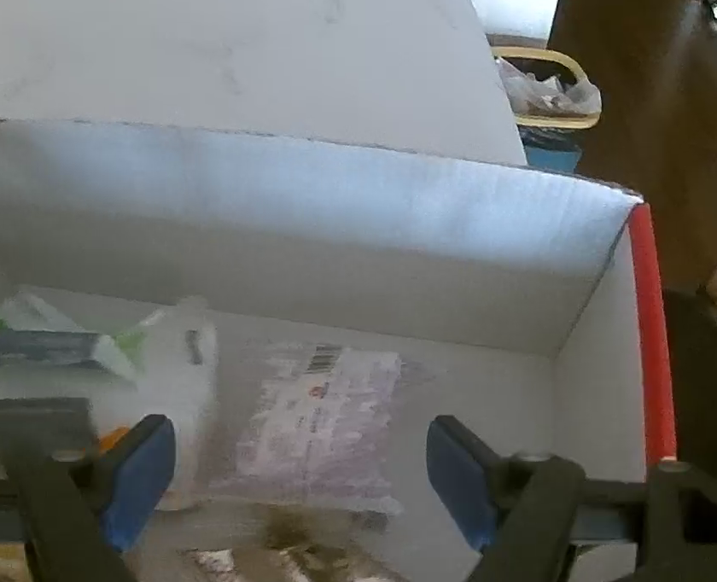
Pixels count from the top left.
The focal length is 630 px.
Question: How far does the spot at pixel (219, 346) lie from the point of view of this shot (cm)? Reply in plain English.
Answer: 27.9 cm, roughly.

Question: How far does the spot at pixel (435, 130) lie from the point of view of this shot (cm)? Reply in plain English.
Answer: 37.3 cm, roughly.

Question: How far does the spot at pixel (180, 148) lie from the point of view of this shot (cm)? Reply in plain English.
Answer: 21.2 cm, roughly.

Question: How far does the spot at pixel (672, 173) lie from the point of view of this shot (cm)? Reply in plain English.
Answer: 146.9 cm, roughly.

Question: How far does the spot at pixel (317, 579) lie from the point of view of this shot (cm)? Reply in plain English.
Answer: 18.9 cm, roughly.

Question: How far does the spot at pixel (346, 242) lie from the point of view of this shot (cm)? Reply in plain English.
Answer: 23.9 cm, roughly.

